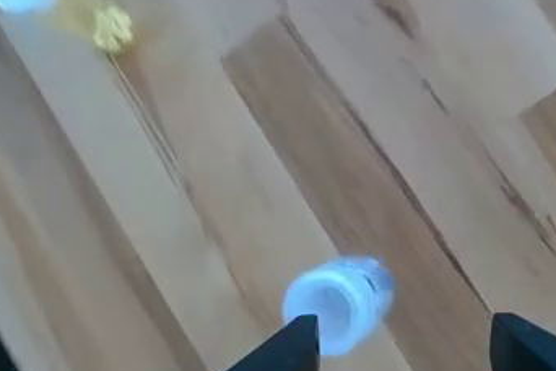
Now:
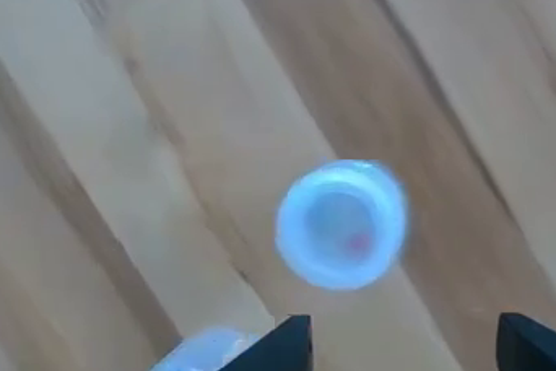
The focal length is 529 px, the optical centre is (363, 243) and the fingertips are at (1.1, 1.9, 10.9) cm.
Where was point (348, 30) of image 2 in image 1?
[343, 156]
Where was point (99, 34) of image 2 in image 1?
[167, 168]
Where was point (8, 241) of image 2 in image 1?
[98, 320]
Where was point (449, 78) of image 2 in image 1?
[421, 189]
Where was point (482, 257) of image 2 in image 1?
[456, 329]
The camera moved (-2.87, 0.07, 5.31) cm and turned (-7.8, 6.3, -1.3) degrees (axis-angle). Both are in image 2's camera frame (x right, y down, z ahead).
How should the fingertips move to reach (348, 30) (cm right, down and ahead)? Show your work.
Match in image 1: (343, 156)
Lens distortion: small
Corrected for the turn = (343, 156) rotated by (7.8, -6.3, 1.3) degrees = (285, 77)
Shift in x = 285 - 348 = -63 px
Pixels from centre = 285 - 363 = -78 px
Depth = (focal length * move right - pixels from centre * move ahead) / shift = (529 * (-2.87) - (-78) * 5.31) / (-63) = (-1518.23 - (-414.18)) / (-63) = -1104.05 / (-63) = 17.5 cm
Right of the camera = (x - centre x) * depth / focal length = (348 - 363) * 17.5 / 529 = -0.5 cm
Down from the camera = (y - centre y) * depth / focal length = (30 - 243) * 17.5 / 529 = -7.0 cm
From the fingertips = (right, down, depth) - fingertips = (-0.5, -7.0, 17.5) - (1.1, 1.9, 10.9) = (-1.6, -8.9, 6.6) cm
If I closed now, would that point be between the fingertips? no
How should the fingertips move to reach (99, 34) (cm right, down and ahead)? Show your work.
Match in image 1: (167, 168)
Lens distortion: small
Corrected for the turn = (167, 168) rotated by (7.8, -6.3, 1.3) degrees = (93, 81)
Shift in y = 81 - 34 = 47 px
Pixels from centre = 81 - 243 = -162 px
Depth = (focal length * move down - pixels from centre * move ahead) / shift = (529 * 0.07 - (-162) * 5.31) / 47 = (37.03 - (-860.22)) / 47 = 897.25 / 47 = 19.1 cm
Right of the camera = (x - centre x) * depth / focal length = (99 - 363) * 19.1 / 529 = -9.5 cm
Down from the camera = (y - centre y) * depth / focal length = (34 - 243) * 19.1 / 529 = -7.5 cm
From the fingertips = (right, down, depth) - fingertips = (-9.5, -7.5, 19.1) - (1.1, 1.9, 10.9) = (-10.6, -9.4, 8.2) cm
If I closed now, would that point be between the fingertips? no
